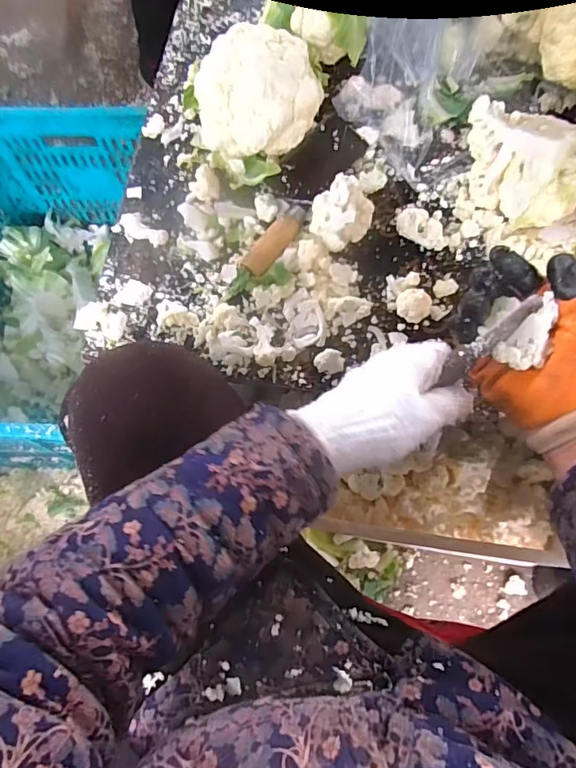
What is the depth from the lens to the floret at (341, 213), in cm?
54.4
